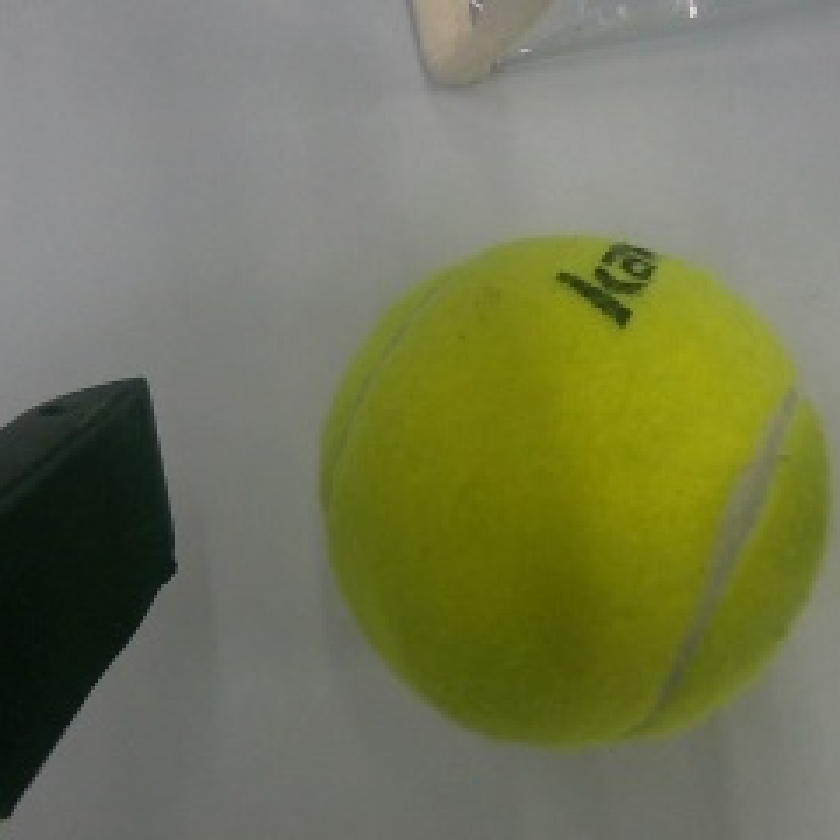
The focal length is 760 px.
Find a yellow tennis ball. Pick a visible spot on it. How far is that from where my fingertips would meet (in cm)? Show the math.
Where the fingertips would meet: pixel (541, 463), depth: about 11.2 cm
Yellow tennis ball: pixel (575, 488), depth: about 7.5 cm
Ahead = object depth - fingertip depth = 7.5 - 11.2 = -3.7 cm
Right of the fingertips: about 0.0 cm
Down from the fingertips: about 0.0 cm
Distance = sqrt(ahead^2 + right^2 + down^2) = sqrt((-3.7)^2 + 0.0^2 + 0.0^2) = 3.7 cm
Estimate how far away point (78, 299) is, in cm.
14.0
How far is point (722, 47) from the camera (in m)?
0.142
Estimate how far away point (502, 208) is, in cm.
14.0
